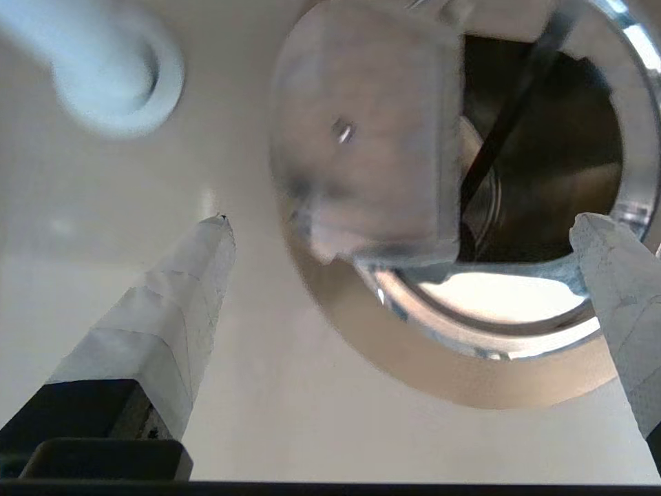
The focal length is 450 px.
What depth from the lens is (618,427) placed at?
0.288 m

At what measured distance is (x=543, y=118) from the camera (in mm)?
287

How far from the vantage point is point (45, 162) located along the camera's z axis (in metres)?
0.240

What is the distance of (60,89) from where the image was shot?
0.788 ft

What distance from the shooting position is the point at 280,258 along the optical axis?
25.8 cm

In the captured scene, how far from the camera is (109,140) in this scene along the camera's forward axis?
0.244 metres

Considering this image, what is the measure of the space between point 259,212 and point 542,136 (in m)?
0.192

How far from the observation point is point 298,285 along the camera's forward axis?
26.0 cm

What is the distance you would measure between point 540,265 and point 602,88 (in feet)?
0.404

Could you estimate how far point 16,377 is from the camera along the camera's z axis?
23.6 cm

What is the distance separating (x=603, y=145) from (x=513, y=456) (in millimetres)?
211

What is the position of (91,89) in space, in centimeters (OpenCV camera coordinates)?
(-12.0, -8.0, 23.5)

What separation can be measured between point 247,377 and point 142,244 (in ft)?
0.302

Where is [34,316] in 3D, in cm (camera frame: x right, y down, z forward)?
(-15.0, 3.5, 23.8)

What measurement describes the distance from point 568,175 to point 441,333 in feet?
0.449

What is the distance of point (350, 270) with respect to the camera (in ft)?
0.855

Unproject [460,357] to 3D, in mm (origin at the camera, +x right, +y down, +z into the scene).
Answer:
(80, 68, 271)

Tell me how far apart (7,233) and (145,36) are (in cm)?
12.3
